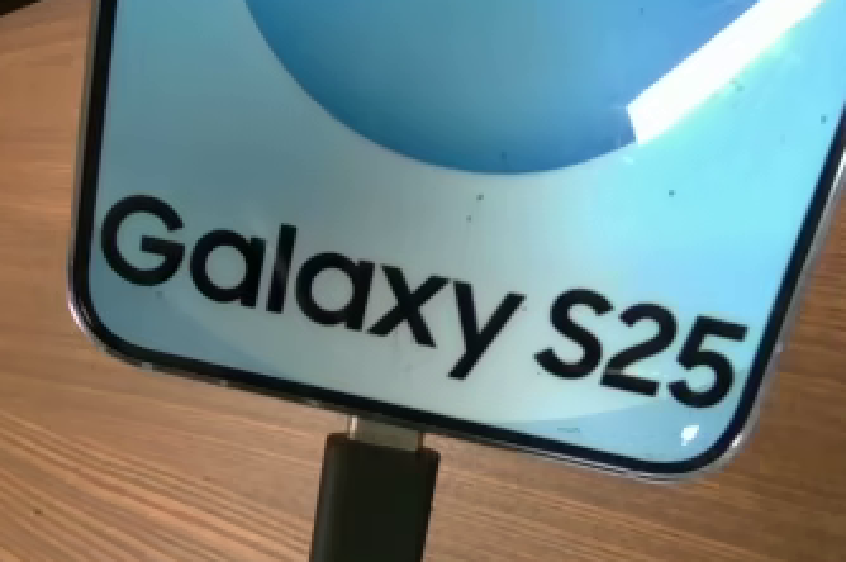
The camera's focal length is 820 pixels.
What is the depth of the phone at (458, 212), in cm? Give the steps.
True span ≈ 7.0 cm
Endpoints: (77, 212), (829, 212)
Apparent span = 829 − 77 = 752 px
Depth = focal length × true span ÷ apparent span = 820 × 7.0 ÷ 752 = 7.6 cm
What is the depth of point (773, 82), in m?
0.070
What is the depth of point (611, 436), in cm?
8.0
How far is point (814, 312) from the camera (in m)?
0.286
